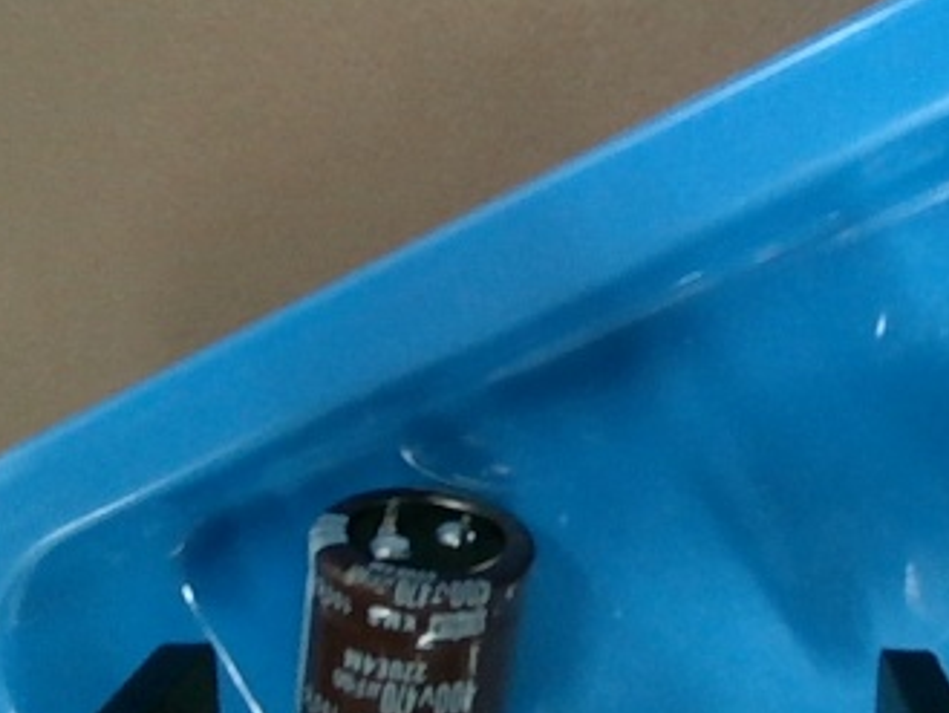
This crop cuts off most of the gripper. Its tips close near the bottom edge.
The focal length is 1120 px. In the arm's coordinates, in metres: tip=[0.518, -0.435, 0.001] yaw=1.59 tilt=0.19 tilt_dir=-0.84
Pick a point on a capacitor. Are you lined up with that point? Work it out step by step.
Capacitor: at (411, 685)
Going straight down, the gripper lands at: (554, 690)
Offset right in the image ≈ -0.013 m
Offset up in the image ≈ 0.016 m
Image right, in the arm's axes = (cos(yaw), sin(yaw)) = (cos(1.59), sin(1.59)) = (-0.019, 1.000)
Image up, in the arm's axes = (-sin(yaw), cos(yaw)) = (-1.000, -0.019)
Move = offset right · image right + offset up · image up = -0.013 · (-0.019, 1.000) + 0.016 · (-1.000, -0.019) = (-0.016, -0.013) m
New position = tip + move = (0.518, -0.435) + (-0.016, -0.013) = (0.502, -0.448) m
Distance to move = √((-0.016)² + (-0.013)²) = 0.021 m
Lined up (within 0.02 m)? 0.021 ≥ 0.02, so no
